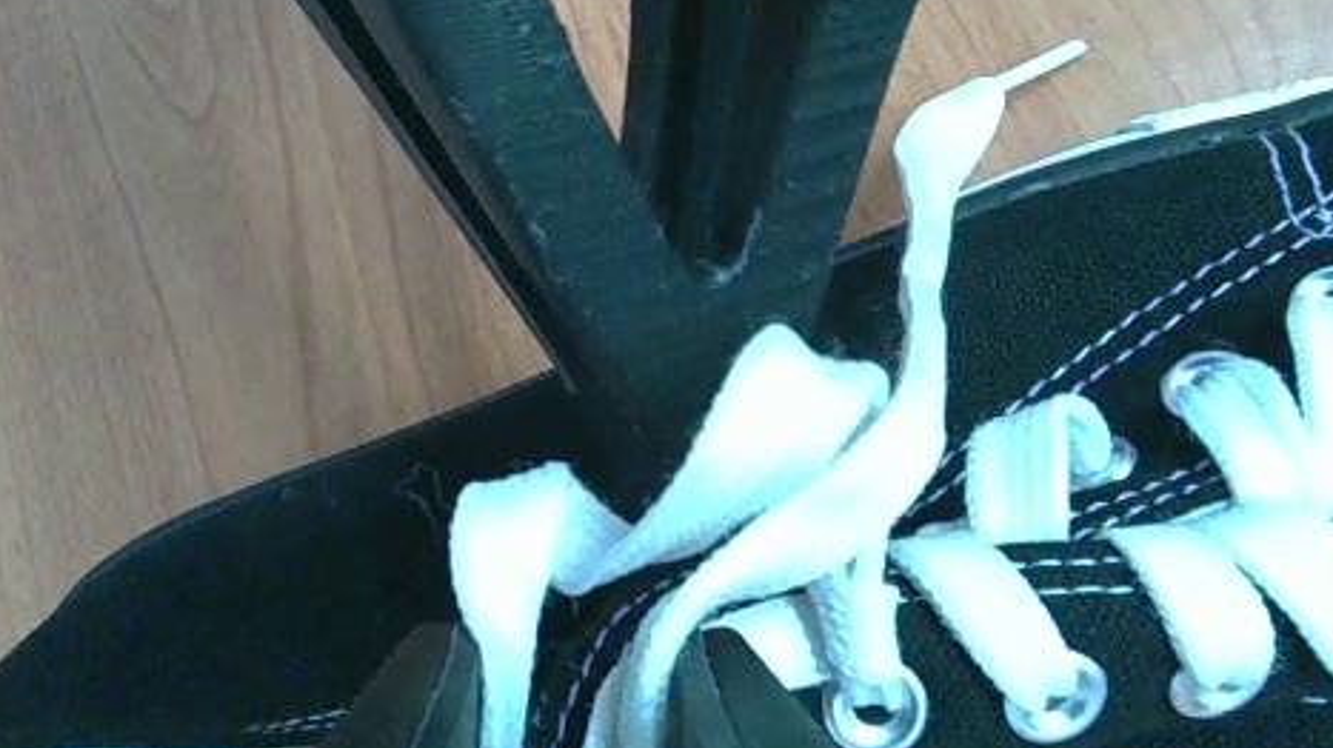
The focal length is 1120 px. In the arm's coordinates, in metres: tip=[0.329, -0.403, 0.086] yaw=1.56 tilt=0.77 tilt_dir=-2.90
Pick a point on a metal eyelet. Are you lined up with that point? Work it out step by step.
Metal eyelet: pixel (1068, 715)
Spot straight below the gripper: (593, 694)
Offset right in the picture: about 0.043 m
Offset up in the picture: about -0.003 m
Picture right, in the arm's axes = (cos(yaw), sin(yaw)) = (cos(1.56), sin(1.56)) = (0.011, 1.000)
Picture up, in the arm's axes = (-sin(yaw), cos(yaw)) = (-1.000, 0.011)
Move = offset right * picture right + offset up * picture up = 0.043 * (0.011, 1.000) + (-0.003) * (-1.000, 0.011) = (0.003, 0.043) m
Goal = tip + move = (0.329, -0.403) + (0.003, 0.043) = (0.332, -0.360) m
Length of the move = sqrt(0.003^2 + 0.043^2) = 0.043 m
Lined up (within 0.02 m)? 0.043 >= 0.02, so no
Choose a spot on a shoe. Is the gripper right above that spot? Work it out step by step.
Shoe: pixel (1188, 580)
Spot straight below the gripper: (593, 694)
Offset right in the picture: about 0.054 m
Offset up in the picture: about 0.010 m
Picture right, in the arm's axes = (cos(yaw), sin(yaw)) = (cos(1.56), sin(1.56)) = (0.011, 1.000)
Picture up, in the arm's axes = (-sin(yaw), cos(yaw)) = (-1.000, 0.011)
Move = offset right * picture right + offset up * picture up = 0.054 * (0.011, 1.000) + 0.010 * (-1.000, 0.011) = (-0.009, 0.054) m
Goal = tip + move = (0.329, -0.403) + (-0.009, 0.054) = (0.320, -0.349) m
Length of the move = sqrt((-0.009)^2 + 0.054^2) = 0.055 m
Lined up (within 0.02 m)? 0.055 >= 0.02, so no
